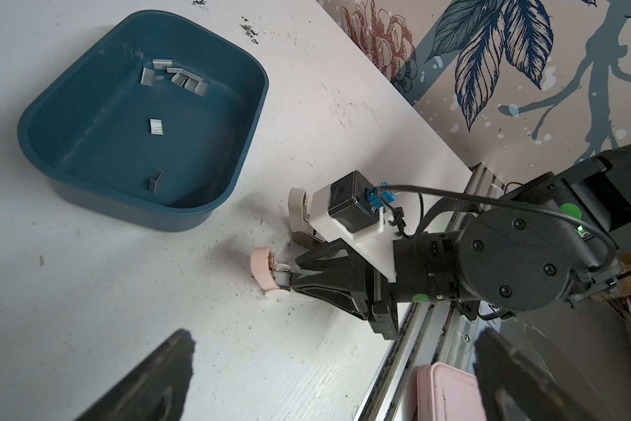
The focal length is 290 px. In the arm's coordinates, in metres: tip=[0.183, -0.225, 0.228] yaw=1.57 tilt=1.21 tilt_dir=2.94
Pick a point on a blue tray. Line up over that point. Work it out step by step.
Blue tray: at (86, 139)
Where the gripper would land: (205, 402)
Gap right in the image: about -0.167 m
Gap up in the image: about 0.194 m
Image right, in the arm's axes = (cos(yaw), sin(yaw)) = (cos(1.57), sin(1.57)) = (0.001, 1.000)
Image up, in the arm's axes = (-sin(yaw), cos(yaw)) = (-1.000, 0.001)
Move = gap right * image right + gap up * image up = -0.167 * (0.001, 1.000) + 0.194 * (-1.000, 0.001) = (-0.194, -0.167) m
Goal = tip + move = (0.183, -0.225) + (-0.194, -0.167) = (-0.011, -0.392) m
Distance to move = sqrt((-0.194)^2 + (-0.167)^2) = 0.256 m
Lined up already (within 0.02 m)? 0.256 >= 0.02, so no
